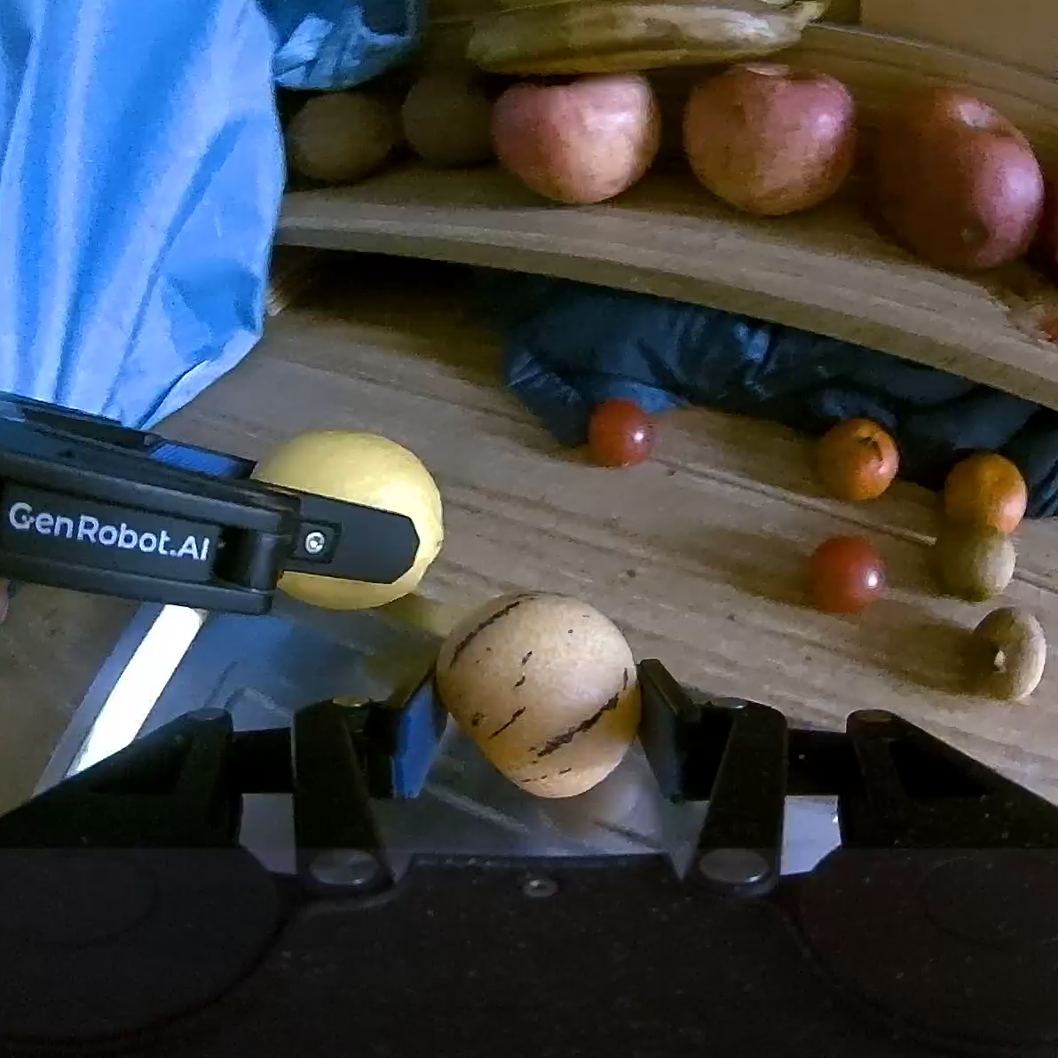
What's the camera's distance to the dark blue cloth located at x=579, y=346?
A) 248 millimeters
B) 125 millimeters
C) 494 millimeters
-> A
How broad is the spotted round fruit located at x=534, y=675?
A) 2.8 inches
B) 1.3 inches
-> B
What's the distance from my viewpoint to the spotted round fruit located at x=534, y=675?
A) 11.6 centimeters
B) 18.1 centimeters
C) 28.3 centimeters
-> A
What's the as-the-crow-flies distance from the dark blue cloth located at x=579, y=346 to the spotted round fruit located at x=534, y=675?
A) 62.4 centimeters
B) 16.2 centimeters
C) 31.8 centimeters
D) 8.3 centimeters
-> B
